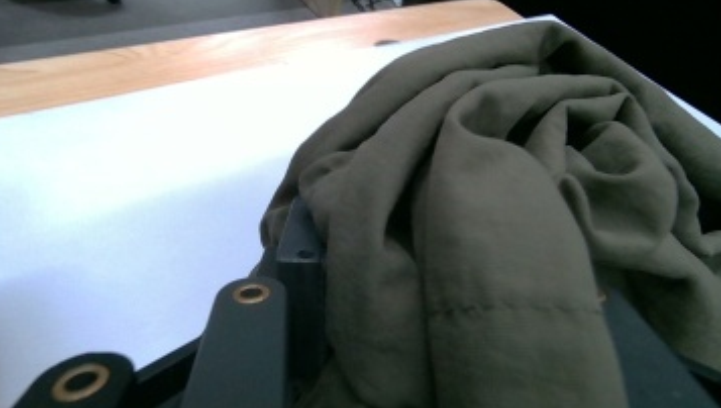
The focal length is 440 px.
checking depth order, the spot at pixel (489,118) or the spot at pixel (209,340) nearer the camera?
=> spot at pixel (209,340)
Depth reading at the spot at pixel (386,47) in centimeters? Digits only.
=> 44.5
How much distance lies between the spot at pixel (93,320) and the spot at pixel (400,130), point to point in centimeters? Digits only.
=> 20.6
